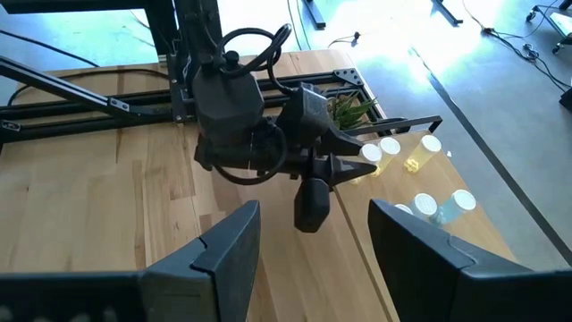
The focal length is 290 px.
fingertip distance (the round white cap at pixel (x=463, y=198)) - 300 mm
